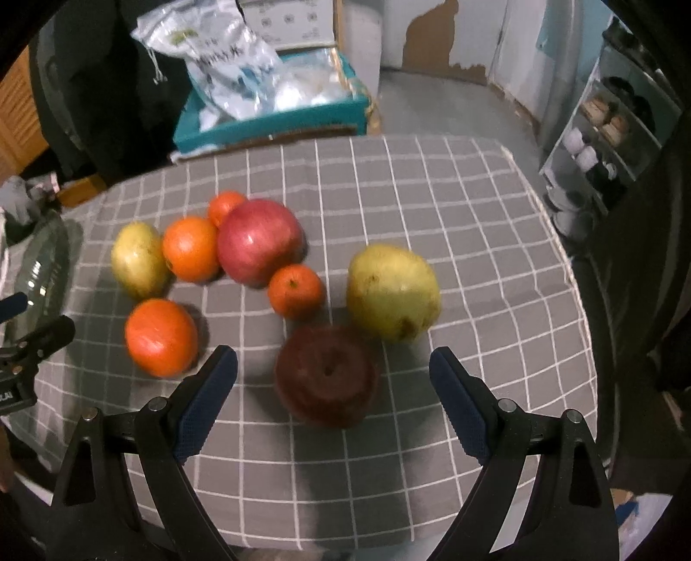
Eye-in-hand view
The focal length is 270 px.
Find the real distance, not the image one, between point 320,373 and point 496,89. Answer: 72.8 inches
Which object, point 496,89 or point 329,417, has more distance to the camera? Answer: Point 496,89
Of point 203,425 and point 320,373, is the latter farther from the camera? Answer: Yes
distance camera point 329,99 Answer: 15.5 inches
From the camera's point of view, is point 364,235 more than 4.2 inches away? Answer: Yes
